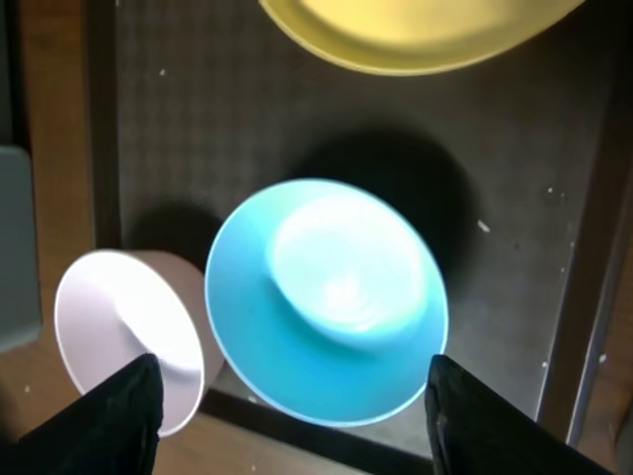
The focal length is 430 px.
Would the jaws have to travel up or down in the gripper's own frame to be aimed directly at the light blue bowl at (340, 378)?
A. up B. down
B

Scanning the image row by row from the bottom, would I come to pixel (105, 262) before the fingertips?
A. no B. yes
A

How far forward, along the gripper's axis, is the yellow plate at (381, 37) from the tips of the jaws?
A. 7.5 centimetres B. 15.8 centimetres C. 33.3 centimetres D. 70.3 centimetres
B

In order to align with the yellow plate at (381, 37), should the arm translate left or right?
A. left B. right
B

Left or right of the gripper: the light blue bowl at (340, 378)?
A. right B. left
A

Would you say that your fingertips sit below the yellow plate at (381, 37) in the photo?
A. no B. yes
B

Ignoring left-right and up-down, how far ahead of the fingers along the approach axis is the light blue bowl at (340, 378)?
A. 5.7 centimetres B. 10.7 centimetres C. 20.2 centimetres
B

